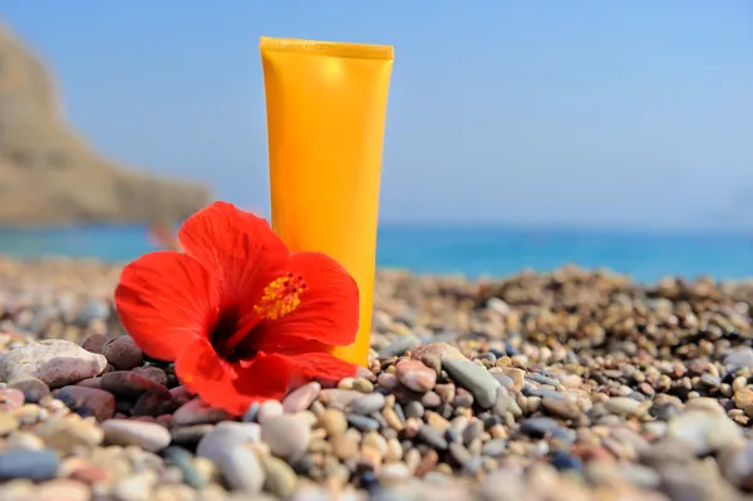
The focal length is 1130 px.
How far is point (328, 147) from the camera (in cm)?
56.6
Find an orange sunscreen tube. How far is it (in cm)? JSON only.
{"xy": [328, 156], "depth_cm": 56.6}
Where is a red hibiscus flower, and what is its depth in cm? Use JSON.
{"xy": [239, 310], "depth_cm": 55.7}
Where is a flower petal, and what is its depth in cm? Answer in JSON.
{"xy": [232, 378], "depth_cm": 51.4}
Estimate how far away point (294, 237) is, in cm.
57.1
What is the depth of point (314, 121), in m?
0.565
